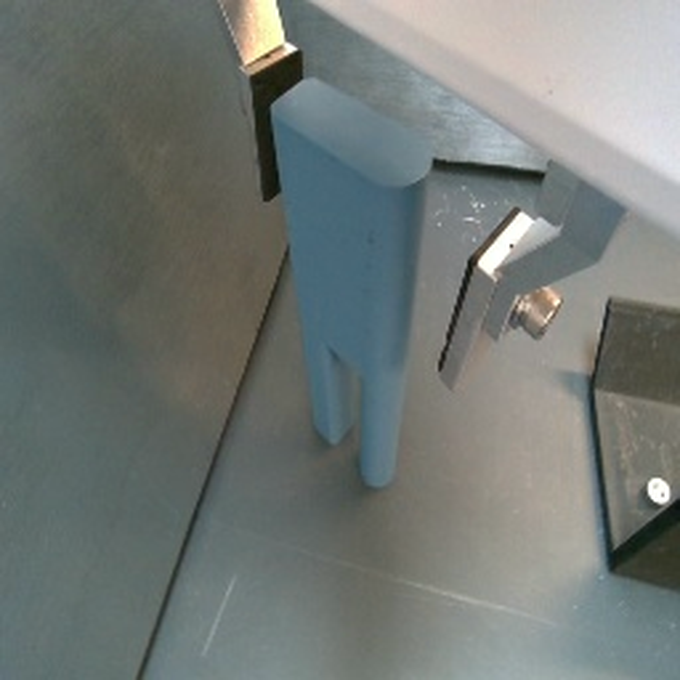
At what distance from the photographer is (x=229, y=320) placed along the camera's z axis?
0.258 metres

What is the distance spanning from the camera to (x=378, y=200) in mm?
112

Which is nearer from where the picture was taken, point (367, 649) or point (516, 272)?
point (516, 272)

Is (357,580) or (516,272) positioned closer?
(516,272)

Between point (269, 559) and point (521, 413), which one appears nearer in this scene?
point (269, 559)

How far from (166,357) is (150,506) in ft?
0.191

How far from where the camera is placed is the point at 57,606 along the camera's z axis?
0.557 feet

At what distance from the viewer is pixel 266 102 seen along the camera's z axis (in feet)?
0.436

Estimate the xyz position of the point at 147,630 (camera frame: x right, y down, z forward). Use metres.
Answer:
(-0.086, 0.101, 0.192)

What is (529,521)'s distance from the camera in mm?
214

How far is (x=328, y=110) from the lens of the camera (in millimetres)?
124

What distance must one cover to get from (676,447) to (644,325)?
0.168ft

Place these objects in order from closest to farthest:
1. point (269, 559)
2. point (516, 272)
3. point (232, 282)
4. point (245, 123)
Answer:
point (516, 272) < point (269, 559) < point (232, 282) < point (245, 123)

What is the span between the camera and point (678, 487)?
0.694 ft

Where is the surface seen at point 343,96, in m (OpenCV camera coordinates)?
(0.004, -0.057, 0.128)

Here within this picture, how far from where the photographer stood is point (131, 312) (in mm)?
215

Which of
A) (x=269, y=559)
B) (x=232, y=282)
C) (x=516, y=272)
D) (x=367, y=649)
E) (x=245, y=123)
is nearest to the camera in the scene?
(x=516, y=272)

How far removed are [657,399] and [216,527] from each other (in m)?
0.252

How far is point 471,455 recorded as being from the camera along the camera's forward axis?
233 mm

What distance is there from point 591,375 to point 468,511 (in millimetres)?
106

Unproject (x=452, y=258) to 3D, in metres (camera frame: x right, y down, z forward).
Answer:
(0.088, -0.046, 0.302)

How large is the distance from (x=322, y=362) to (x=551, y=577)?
0.451 feet
